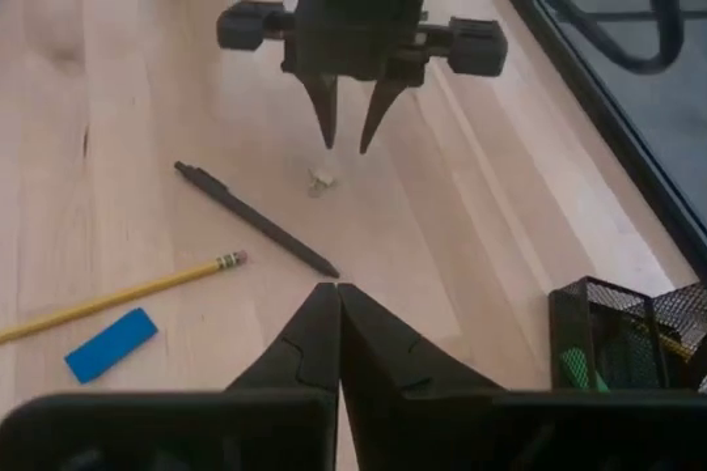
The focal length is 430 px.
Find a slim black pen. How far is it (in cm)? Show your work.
Location: (203, 181)
Edge pixels: (177, 162), (337, 276)
Span in the image = sqrt((337 - 177)**2 + (276 - 162)**2) = 196 px
Physical span ~ 14.5 cm
Distance from the camera = focal length * physical span / span in the image = 430 * 14.5 / 196 = 31.8 cm
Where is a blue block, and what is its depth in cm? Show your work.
Location: (113, 344)
Edge pixels: (102, 332), (121, 359)
Span in the image = sqrt((121 - 102)**2 + (359 - 332)**2) = 33 px
Physical span ~ 2.0 cm
Distance from the camera = focal length * physical span / span in the image = 430 * 2.0 / 33 = 26.1 cm
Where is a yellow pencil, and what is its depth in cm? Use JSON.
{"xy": [235, 259], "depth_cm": 29.1}
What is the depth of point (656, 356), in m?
0.287
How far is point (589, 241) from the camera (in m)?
0.361
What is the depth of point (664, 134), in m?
1.741
